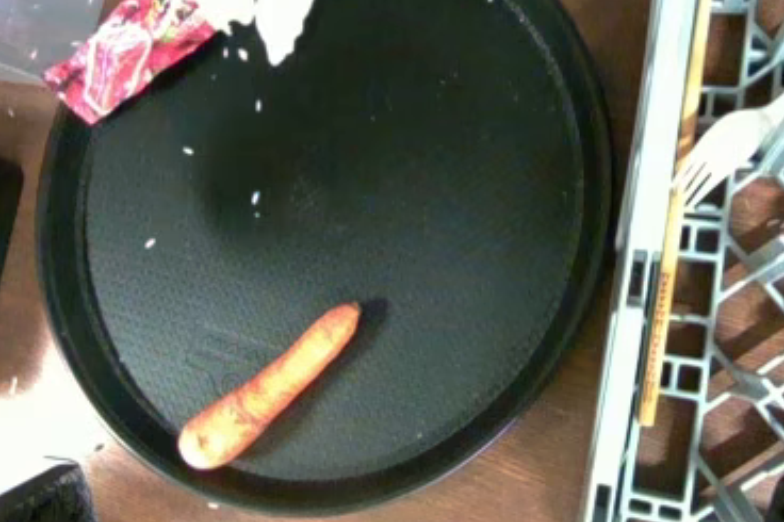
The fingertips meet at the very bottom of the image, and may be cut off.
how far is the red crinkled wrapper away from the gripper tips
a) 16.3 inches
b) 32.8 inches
a
